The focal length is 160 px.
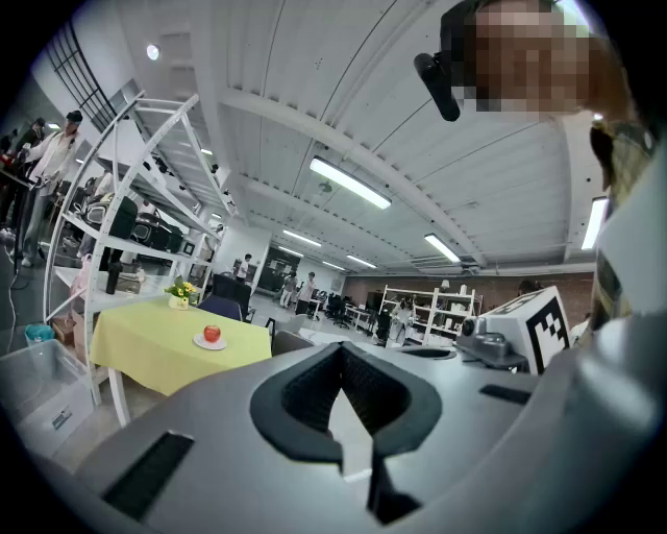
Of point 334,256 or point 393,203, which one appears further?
point 334,256

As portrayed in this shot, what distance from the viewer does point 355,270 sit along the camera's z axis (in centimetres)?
561.1

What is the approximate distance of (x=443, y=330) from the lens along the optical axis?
10.311ft

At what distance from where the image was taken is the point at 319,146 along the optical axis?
1.810 metres

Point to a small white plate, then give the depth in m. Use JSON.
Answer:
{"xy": [207, 343], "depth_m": 0.542}

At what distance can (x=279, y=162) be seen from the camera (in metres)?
2.262

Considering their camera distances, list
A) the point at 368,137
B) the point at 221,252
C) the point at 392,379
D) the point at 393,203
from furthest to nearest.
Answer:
the point at 221,252
the point at 393,203
the point at 368,137
the point at 392,379

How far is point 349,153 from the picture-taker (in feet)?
5.266

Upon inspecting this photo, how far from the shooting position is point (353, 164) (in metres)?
1.967

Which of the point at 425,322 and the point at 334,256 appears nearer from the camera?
the point at 425,322

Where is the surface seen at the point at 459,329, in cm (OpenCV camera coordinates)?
(278.9, 143.4, 290.8)

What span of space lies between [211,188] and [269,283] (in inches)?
162.76

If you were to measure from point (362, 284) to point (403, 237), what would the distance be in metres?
2.570

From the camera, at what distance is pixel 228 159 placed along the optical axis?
205.1 cm

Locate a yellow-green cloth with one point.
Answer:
(156, 350)

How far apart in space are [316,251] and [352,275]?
1672 millimetres

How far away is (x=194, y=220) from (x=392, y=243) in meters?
4.152

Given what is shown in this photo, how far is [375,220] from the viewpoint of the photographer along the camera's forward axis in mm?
3282

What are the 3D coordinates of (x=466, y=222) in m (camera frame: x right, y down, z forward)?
(2.272, -0.757, 2.243)
